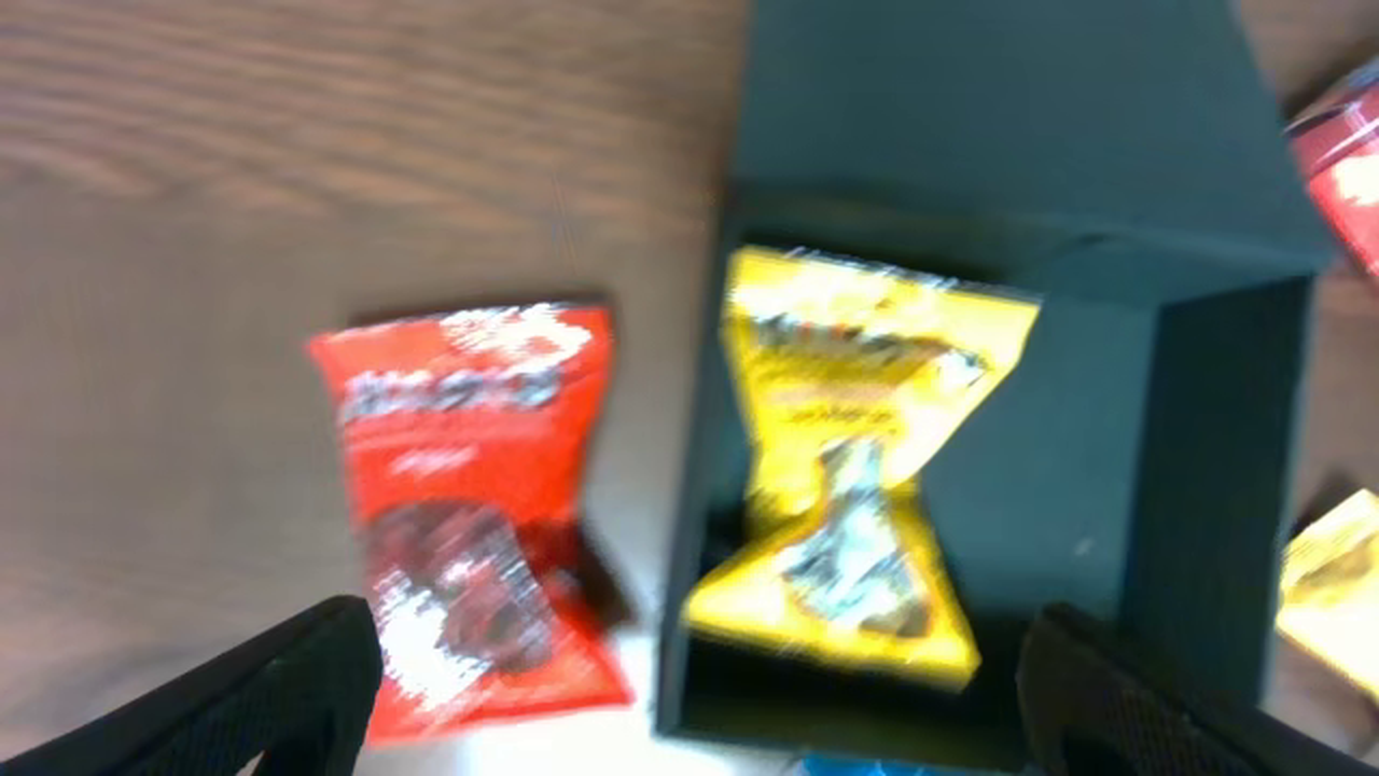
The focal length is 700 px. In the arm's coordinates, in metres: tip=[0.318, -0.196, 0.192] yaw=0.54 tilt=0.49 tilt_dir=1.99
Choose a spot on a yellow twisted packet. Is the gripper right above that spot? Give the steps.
Yellow twisted packet: at (873, 348)
Going straight down, the gripper lands at: (660, 485)
Error right in the image ~ 0.077 m
Error up in the image ~ 0.055 m
Image right, in the arm's axes = (cos(yaw), sin(yaw)) = (cos(0.54), sin(0.54)) = (0.858, 0.514)
Image up, in the arm's axes = (-sin(yaw), cos(yaw)) = (-0.514, 0.858)
Move = error right * image right + error up * image up = 0.077 * (0.858, 0.514) + 0.055 * (-0.514, 0.858) = (0.038, 0.087) m
Goal = tip + move = (0.318, -0.196) + (0.038, 0.087) = (0.356, -0.109) m
Length of the move = sqrt(0.038**2 + 0.087**2) = 0.095 m
Lined up (within 0.02 m)? 0.095 >= 0.02, so no
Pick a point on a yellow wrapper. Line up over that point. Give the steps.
Yellow wrapper: at (1328, 615)
Going straight down, the gripper lands at: (660, 485)
Error right in the image ~ 0.273 m
Error up in the image ~ -0.049 m
Image right, in the arm's axes = (cos(yaw), sin(yaw)) = (cos(0.54), sin(0.54)) = (0.858, 0.514)
Image up, in the arm's axes = (-sin(yaw), cos(yaw)) = (-0.514, 0.858)
Move = error right * image right + error up * image up = 0.273 * (0.858, 0.514) + (-0.049) * (-0.514, 0.858) = (0.259, 0.098) m
Goal = tip + move = (0.318, -0.196) + (0.259, 0.098) = (0.577, -0.098) m
Length of the move = sqrt(0.259**2 + 0.098**2) = 0.277 m
Lined up already (within 0.02 m)? 0.277 >= 0.02, so no
